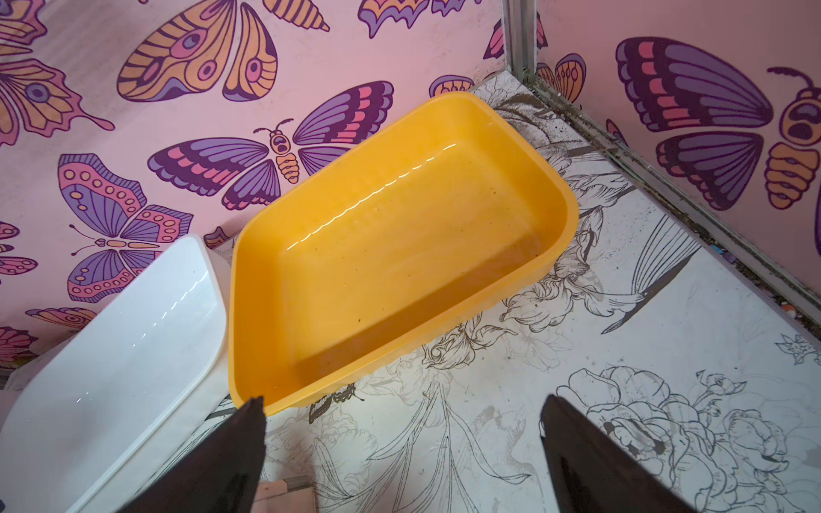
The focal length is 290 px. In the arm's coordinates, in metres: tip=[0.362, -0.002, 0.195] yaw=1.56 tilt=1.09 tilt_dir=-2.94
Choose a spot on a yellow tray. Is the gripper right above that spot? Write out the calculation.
Yellow tray: pixel (437, 218)
Going straight down, the gripper lands at: (489, 440)
Gap right in the picture ~ -0.027 m
Gap up in the picture ~ 0.219 m
Picture right, in the arm's axes = (cos(yaw), sin(yaw)) = (cos(1.56), sin(1.56)) = (0.011, 1.000)
Picture up, in the arm's axes = (-sin(yaw), cos(yaw)) = (-1.000, 0.011)
Move = gap right * picture right + gap up * picture up = -0.027 * (0.011, 1.000) + 0.219 * (-1.000, 0.011) = (-0.219, -0.025) m
Goal = tip + move = (0.362, -0.002) + (-0.219, -0.025) = (0.143, -0.027) m
Distance to move = sqrt((-0.219)**2 + (-0.025)**2) = 0.220 m
Lined up (within 0.02 m)? 0.220 >= 0.02, so no
